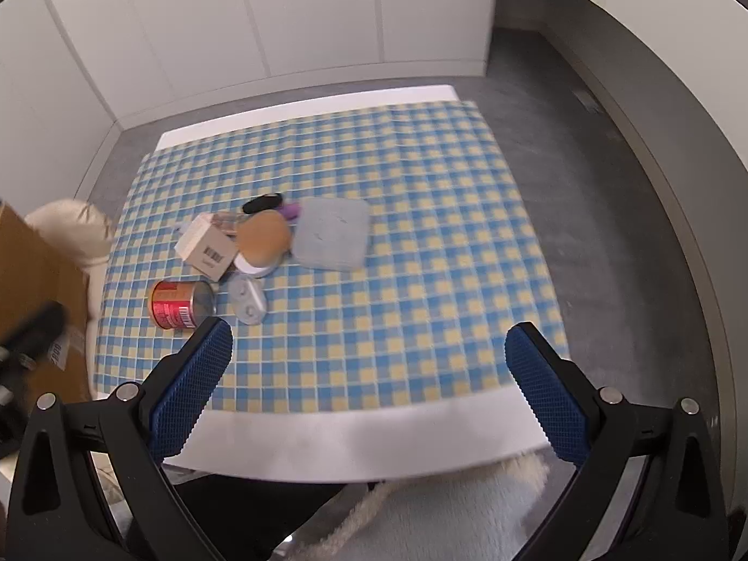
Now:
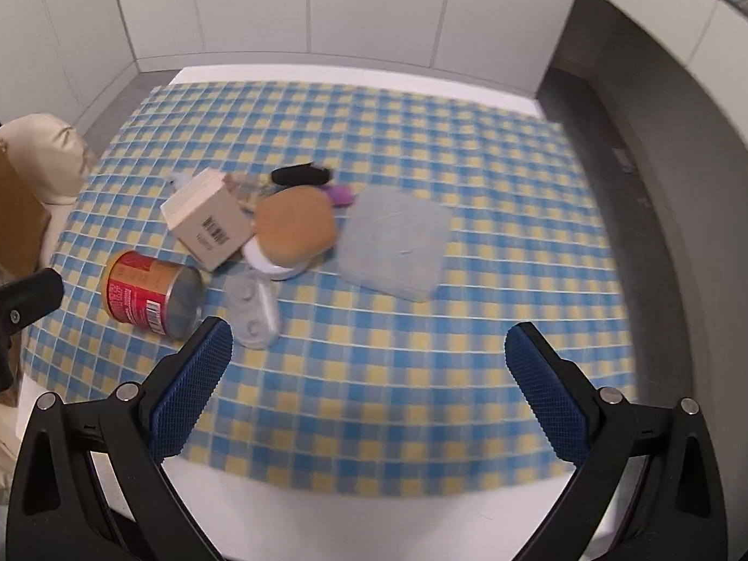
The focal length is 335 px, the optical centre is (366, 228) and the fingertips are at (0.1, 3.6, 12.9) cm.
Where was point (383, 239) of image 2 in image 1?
[323, 234]
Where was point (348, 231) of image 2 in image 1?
[298, 235]
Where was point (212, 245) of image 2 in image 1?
[213, 264]
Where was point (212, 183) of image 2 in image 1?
[204, 224]
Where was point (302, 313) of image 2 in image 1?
[280, 295]
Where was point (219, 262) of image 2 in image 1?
[221, 274]
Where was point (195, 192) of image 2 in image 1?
[195, 232]
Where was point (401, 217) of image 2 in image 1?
[334, 216]
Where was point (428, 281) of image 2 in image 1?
[358, 256]
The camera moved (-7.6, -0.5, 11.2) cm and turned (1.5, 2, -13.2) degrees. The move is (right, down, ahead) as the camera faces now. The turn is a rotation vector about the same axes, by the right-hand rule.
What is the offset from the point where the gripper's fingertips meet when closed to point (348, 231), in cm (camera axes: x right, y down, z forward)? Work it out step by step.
Match in image 1: (298, 235)
Lens distortion: small
Without the rotation = (298, 235) rotated by (-1.5, -2, 13.2) degrees = (285, 227)
Disparity in x = 285 − 348 = -63 px
Pixels from centre = 285 − 366 = -81 px
Depth = (focal length × move right − pixels from centre × move ahead) ÷ disparity = (335 × (-7.6) − (-81) × 11.2) ÷ (-63) = (-2546 − (-907.2)) ÷ (-63) = -1638.8 ÷ (-63) = 26.0 cm
Right of the camera = (x − centre x) × depth ÷ focal length = (348 − 366) × 26.0 ÷ 335 = -1.4 cm
Down from the camera = (y − centre y) × depth ÷ focal length = (231 − 228) × 26.0 ÷ 335 = 0.2 cm
Offset = (right, down, depth) − fingertips = (-1.4, 0.2, 26.0) − (0.1, 3.6, 12.9) = (-1.5, -3.4, 13.1) cm
Would closing now pinch that exact spot? no
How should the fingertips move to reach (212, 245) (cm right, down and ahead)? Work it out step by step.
Match in image 1: (213, 264)
Lens distortion: too large to triangulate
Depth by eye ≈ 22.9 cm
Right of the camera ≈ -11.4 cm
Down from the camera ≈ 1.3 cm
Offset = (right, down, depth) − fingertips = (-11.4, 1.3, 22.9) − (0.1, 3.6, 12.9) = (-11.5, -2.3, 10.0) cm
Would closing now pinch that exact spot? no
